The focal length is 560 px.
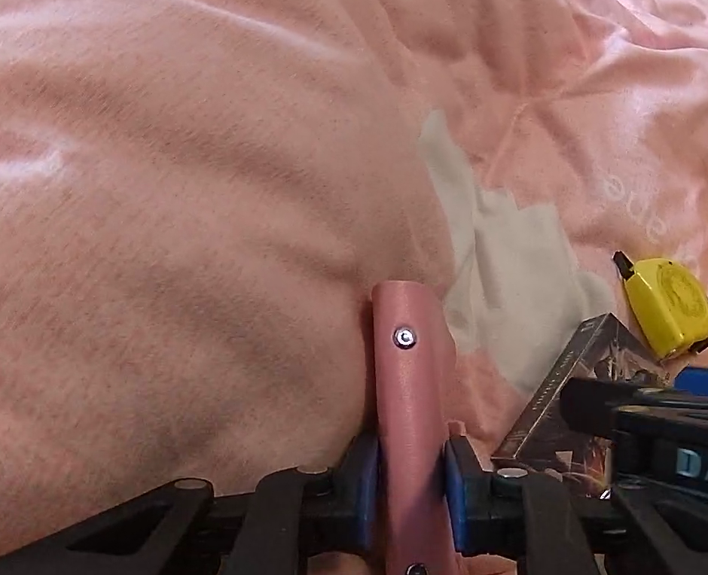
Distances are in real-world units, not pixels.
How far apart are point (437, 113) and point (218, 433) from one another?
18.8cm

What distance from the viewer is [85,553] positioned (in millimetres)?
67

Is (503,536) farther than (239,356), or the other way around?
(239,356)

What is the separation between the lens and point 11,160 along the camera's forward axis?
3.56 inches

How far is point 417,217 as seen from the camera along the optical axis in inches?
7.79

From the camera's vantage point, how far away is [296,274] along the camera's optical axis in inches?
5.45

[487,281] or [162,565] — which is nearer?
[162,565]

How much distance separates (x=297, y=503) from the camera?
89 millimetres

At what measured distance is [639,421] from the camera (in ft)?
0.376

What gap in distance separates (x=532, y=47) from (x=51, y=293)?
1.034ft

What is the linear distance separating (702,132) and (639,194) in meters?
0.100

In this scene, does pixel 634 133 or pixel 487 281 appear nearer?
pixel 487 281

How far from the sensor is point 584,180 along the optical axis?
29.0cm

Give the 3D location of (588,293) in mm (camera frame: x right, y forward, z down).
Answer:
(117, 264, 2)

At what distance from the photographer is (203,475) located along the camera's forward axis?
0.371ft

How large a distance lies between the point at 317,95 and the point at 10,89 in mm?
88

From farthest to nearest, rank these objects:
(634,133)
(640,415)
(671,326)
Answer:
1. (634,133)
2. (671,326)
3. (640,415)

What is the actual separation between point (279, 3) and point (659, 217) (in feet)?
0.787

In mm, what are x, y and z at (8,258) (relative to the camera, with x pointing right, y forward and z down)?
(-58, 82, -5)

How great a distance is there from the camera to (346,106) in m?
0.165

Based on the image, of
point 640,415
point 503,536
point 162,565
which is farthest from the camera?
point 640,415

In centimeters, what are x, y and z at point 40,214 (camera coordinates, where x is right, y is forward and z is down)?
(-5.6, 8.9, -1.3)

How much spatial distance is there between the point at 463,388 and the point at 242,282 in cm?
14.1
